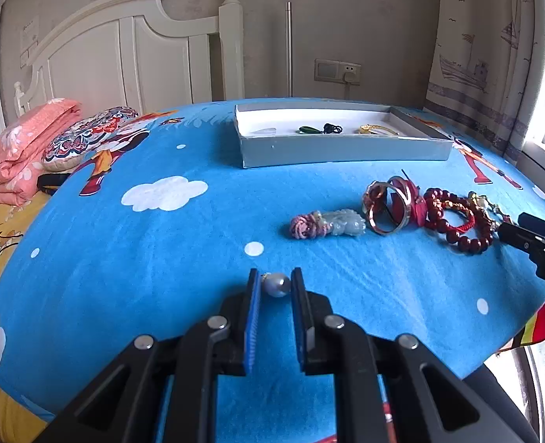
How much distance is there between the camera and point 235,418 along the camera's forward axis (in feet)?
0.256

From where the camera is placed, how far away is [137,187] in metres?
0.224

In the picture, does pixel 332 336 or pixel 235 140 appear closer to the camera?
pixel 332 336

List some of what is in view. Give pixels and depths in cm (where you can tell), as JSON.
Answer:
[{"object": "green pendant", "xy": [307, 130]}, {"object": "patterned cushion", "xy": [89, 136], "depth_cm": 50.2}, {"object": "pink-and-jade charm", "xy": [328, 224], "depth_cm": 16.0}, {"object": "grey pearl pendant", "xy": [277, 286], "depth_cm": 11.9}, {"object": "gold bangle", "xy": [377, 130]}, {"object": "red bead bracelet", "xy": [456, 216]}]

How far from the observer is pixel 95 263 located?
143mm

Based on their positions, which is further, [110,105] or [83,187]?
[110,105]

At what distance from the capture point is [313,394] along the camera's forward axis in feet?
0.285

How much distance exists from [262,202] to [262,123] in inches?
7.86

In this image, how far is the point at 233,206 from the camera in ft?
0.637

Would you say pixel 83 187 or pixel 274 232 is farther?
pixel 83 187

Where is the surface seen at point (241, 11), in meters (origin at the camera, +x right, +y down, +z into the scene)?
(-0.114, -0.737, 0.606)

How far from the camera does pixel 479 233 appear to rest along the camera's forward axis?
15.9 cm

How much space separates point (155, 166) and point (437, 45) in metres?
0.840

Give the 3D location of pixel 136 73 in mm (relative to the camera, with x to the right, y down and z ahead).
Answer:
(-563, -606, 740)

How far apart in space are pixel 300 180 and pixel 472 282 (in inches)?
6.89

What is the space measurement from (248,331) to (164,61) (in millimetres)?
1008

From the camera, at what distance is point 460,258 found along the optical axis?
5.60 inches

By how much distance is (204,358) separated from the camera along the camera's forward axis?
0.057 metres
